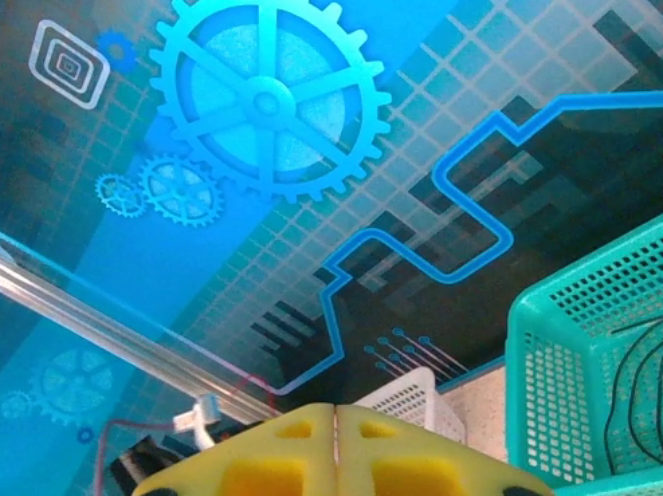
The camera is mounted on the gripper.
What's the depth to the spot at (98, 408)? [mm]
About 922 mm.
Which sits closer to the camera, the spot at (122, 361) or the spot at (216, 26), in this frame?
The spot at (216, 26).
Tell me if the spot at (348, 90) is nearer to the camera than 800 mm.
Yep.
